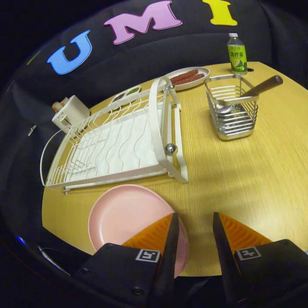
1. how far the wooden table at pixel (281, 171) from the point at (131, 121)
38.7 cm
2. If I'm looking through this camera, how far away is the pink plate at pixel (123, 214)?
23.1 cm
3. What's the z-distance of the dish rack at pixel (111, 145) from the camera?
37.9 cm
